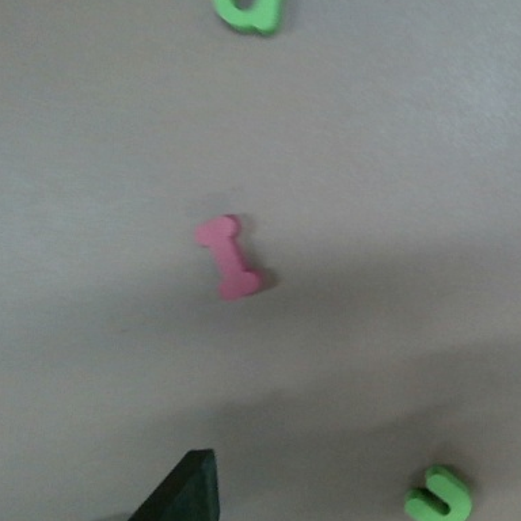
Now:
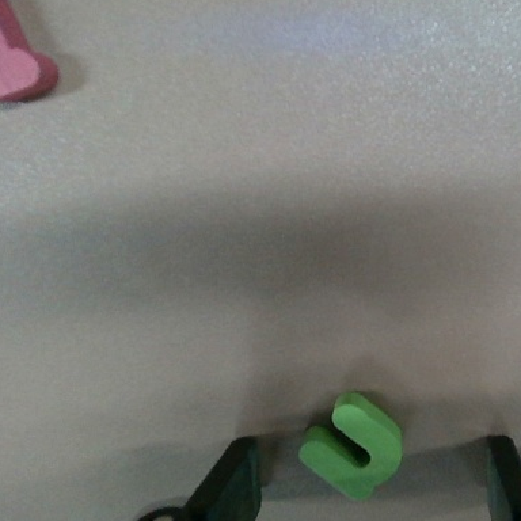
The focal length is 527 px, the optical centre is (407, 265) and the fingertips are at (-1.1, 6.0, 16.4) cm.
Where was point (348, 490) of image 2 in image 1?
out of view
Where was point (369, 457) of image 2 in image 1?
[449, 508]
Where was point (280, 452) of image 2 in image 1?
[389, 507]
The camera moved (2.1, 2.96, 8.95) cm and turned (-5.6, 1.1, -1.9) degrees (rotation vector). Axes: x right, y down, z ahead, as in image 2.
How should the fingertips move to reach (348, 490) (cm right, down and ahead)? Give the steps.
Same point in image 1: out of view, so can't triangulate
Depth ~ 14.4 cm
Right of the camera = (x - centre x) * depth / focal length = (348 - 407) * 14.4 / 527 = -1.6 cm
Down from the camera = (y - centre y) * depth / focal length = (490 - 265) * 14.4 / 527 = 6.1 cm
Offset = (right, down, depth) - fingertips = (-1.6, 6.1, 14.4) - (-1.1, 6.0, 16.4) = (-0.5, 0.1, -2.0) cm
Between the fingers? yes
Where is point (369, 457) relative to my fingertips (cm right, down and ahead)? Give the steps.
Same point in image 1: (449, 508)
Lens distortion: small
Without the rotation = (449, 508) rotated by (5.6, -1.1, 1.9) degrees = (430, 449)
Parallax in x = 430 - 369 = 61 px
Pixels from centre = 430 - 407 = 23 px
Depth = (focal length * move right - pixels from centre * move ahead) / parallax = (527 * 2.1 - 23 * 8.95) / 61 = (1106.7 - 205.85) / 61 = 900.85 / 61 = 14.8 cm
Right of the camera = (x - centre x) * depth / focal length = (369 - 407) * 14.8 / 527 = -1.1 cm
Down from the camera = (y - centre y) * depth / focal length = (457 - 265) * 14.8 / 527 = 5.4 cm
Offset = (right, down, depth) - fingertips = (-1.1, 5.4, 14.8) - (-1.1, 6.0, 16.4) = (0.0, -0.6, -1.6) cm
Between the fingers? yes
